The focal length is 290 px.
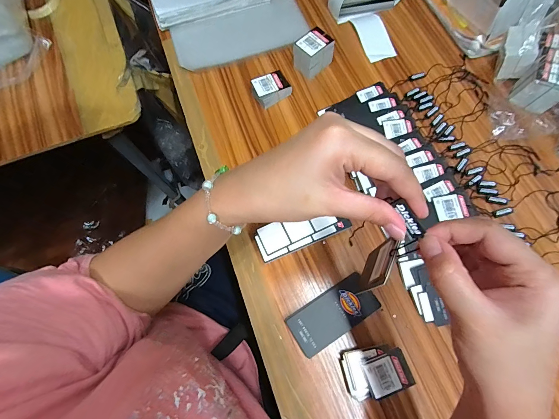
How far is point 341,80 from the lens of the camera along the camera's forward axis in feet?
1.557

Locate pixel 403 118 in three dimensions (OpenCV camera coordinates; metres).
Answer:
(0.186, -0.137, 0.433)

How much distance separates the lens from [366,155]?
0.160 meters

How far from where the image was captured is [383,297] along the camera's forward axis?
36.2cm

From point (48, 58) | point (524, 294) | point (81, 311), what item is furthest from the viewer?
point (48, 58)

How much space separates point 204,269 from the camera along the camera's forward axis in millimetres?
477

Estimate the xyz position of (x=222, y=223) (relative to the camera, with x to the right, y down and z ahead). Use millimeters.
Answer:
(-40, 10, 204)

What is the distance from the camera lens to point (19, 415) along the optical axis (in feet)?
0.458

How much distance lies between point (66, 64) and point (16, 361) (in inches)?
20.78

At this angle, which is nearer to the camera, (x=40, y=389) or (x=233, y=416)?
(x=40, y=389)

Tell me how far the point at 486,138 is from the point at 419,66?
161 mm

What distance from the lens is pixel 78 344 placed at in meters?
0.201

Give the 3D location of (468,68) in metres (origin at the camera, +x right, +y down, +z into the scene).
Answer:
(0.321, -0.240, 0.490)

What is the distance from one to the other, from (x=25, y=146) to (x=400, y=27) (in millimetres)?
649

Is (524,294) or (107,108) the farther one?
(107,108)

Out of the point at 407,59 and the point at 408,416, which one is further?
the point at 407,59

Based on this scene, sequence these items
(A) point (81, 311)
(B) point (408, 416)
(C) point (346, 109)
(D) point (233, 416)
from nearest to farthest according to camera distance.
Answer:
(A) point (81, 311), (D) point (233, 416), (B) point (408, 416), (C) point (346, 109)

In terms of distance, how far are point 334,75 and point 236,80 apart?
0.534 feet

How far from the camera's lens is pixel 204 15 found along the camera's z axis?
51.7cm

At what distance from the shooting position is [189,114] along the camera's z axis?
1.488ft

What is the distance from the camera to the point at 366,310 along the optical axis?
1.153 feet

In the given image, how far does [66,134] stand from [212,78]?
243mm

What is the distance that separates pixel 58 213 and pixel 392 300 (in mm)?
1618
